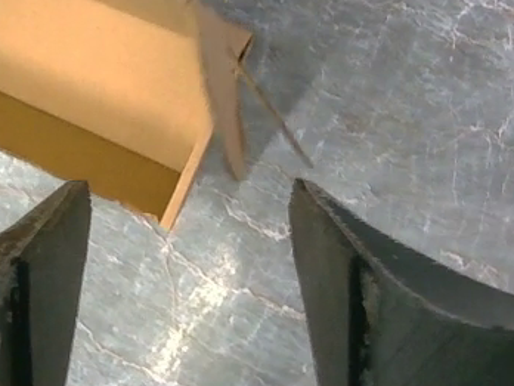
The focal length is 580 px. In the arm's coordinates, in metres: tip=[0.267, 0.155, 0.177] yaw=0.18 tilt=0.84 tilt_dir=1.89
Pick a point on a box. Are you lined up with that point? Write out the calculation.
Box: at (11, 36)
Where the gripper would land if it went straight down: (233, 140)
Gap right in the image ≈ -0.118 m
Gap up in the image ≈ 0.057 m
Image right, in the arm's axes = (cos(yaw), sin(yaw)) = (cos(0.18), sin(0.18)) = (0.984, 0.179)
Image up, in the arm's axes = (-sin(yaw), cos(yaw)) = (-0.179, 0.984)
Move = gap right × image right + gap up × image up = -0.118 × (0.984, 0.179) + 0.057 × (-0.179, 0.984) = (-0.126, 0.035) m
New position = tip + move = (0.267, 0.155) + (-0.126, 0.035) = (0.141, 0.190) m
Length of the move = √((-0.126)² + 0.035²) = 0.131 m
Lined up (within 0.02 m)? 0.131 ≥ 0.02, so no
